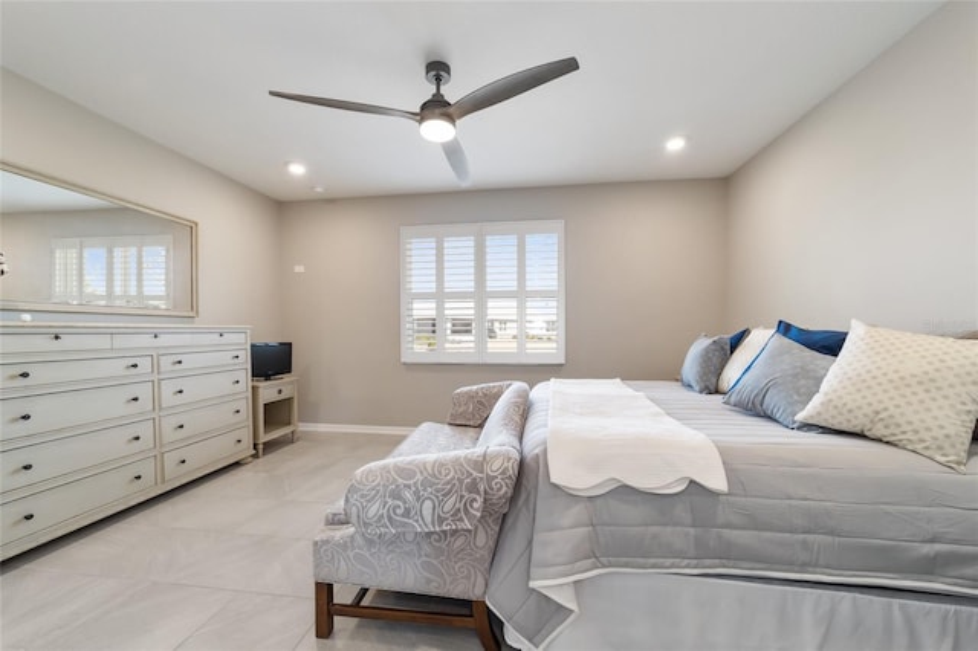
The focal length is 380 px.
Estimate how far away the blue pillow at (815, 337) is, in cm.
189.7
